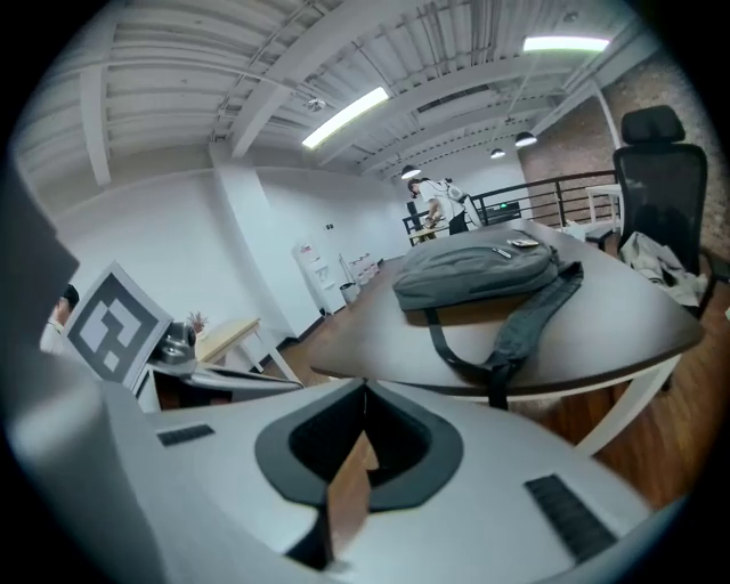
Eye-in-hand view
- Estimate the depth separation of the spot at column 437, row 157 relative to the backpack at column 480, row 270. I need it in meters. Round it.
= 3.8
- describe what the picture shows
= A fisheye view of a white-walled office with a grey backpack lying on a dark tabletop, a mesh chair on the right and a person standing near a railing in the back.
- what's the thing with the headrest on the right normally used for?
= It's an office chair, used for sitting at a desk or table.
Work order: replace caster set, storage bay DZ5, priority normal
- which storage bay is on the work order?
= Bay DZ5
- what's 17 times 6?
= 102
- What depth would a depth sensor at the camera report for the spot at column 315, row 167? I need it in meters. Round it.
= 3.1
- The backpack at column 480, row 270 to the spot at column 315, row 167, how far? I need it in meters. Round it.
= 4.0
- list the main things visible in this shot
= A grey backpack on a dark table, a black mesh office chair with a garment on it, a black-and-white marker board, a person in the background, a railing and ceiling lights.
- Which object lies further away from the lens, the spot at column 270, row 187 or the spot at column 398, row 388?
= spot at column 270, row 187
